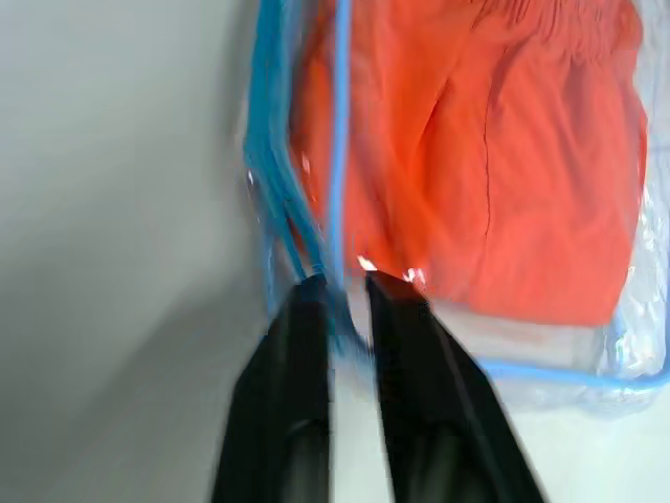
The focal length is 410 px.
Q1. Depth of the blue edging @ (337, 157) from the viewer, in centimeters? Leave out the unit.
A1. 10.4

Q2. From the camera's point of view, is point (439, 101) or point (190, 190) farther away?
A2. point (439, 101)

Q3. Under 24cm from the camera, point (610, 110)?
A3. yes

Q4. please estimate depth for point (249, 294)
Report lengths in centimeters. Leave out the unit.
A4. 10.5

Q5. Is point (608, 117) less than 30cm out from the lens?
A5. yes

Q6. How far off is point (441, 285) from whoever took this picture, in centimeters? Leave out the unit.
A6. 12.4

